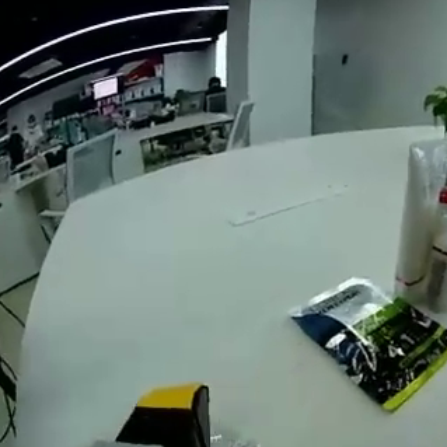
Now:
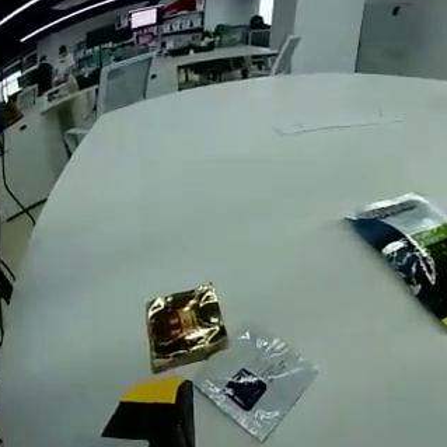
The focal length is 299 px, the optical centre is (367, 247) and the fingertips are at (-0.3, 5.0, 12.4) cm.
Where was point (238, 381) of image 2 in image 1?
out of view
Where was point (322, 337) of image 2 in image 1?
[280, 432]
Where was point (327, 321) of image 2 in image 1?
[281, 417]
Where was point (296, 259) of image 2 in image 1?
[251, 362]
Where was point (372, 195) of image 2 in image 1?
[318, 283]
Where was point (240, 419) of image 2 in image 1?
out of view
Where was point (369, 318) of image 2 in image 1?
[317, 411]
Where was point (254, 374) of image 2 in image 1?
out of view
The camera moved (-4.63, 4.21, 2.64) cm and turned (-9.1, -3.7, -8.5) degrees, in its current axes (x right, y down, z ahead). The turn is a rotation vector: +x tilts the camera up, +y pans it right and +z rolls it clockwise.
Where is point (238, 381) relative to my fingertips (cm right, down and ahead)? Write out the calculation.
Same point in image 1: out of view, so can't triangulate
Estimated depth ≈ 16.5 cm
Right of the camera ≈ -8.3 cm
Down from the camera ≈ 8.6 cm
From the fingertips = (right, down, depth) − fingertips = (-8.3, 8.6, 16.5) − (-0.3, 5.0, 12.4) = (-8.0, 3.6, 4.1) cm
Between the fingers? no
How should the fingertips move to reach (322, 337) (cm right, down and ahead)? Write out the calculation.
Same point in image 1: (280, 432)
Lens distortion: too large to triangulate
Estimated depth ≈ 20.1 cm
Right of the camera ≈ -3.1 cm
Down from the camera ≈ 6.2 cm
From the fingertips = (right, down, depth) − fingertips = (-3.1, 6.2, 20.1) − (-0.3, 5.0, 12.4) = (-2.8, 1.2, 7.7) cm
Between the fingers? no
